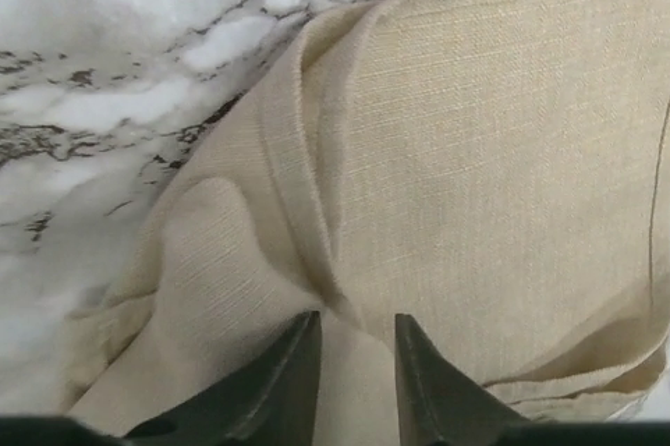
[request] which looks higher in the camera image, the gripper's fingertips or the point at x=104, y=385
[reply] The gripper's fingertips.
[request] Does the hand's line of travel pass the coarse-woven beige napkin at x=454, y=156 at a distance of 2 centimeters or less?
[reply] No.
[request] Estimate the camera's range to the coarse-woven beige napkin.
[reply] 18.2 centimeters.
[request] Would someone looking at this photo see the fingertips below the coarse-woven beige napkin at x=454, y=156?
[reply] Yes.
